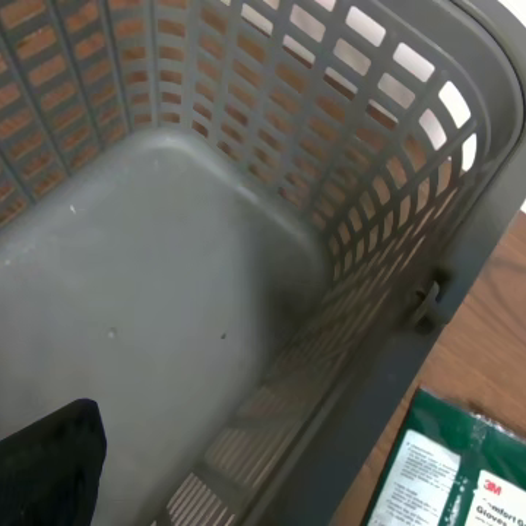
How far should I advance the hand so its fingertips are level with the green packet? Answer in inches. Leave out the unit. 8.4
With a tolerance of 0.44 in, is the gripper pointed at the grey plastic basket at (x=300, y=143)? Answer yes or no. No.
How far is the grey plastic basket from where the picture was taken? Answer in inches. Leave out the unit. 15.0
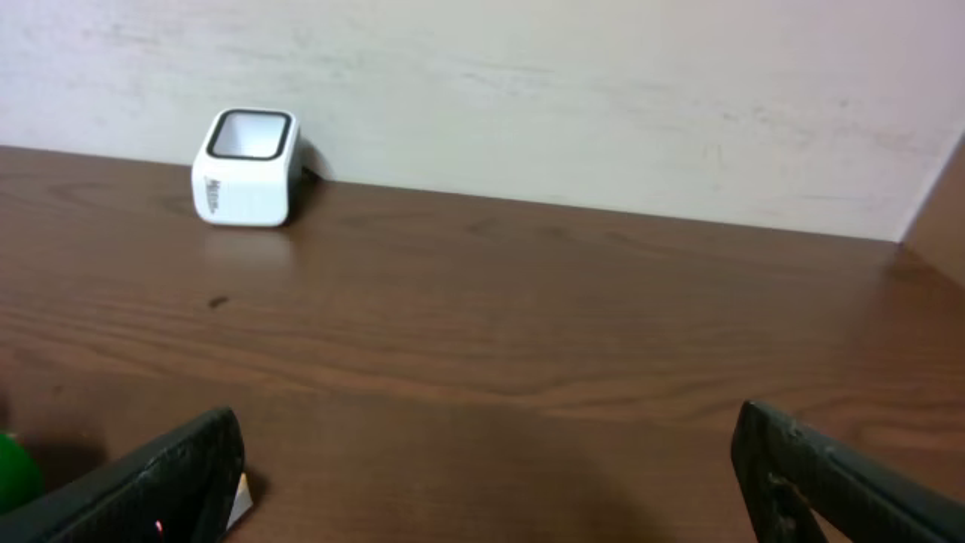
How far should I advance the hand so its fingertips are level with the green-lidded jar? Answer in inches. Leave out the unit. 3.1
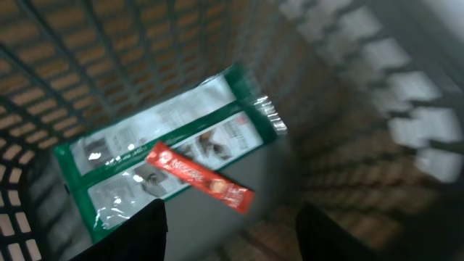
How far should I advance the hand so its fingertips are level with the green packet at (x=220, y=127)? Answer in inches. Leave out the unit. 10.7
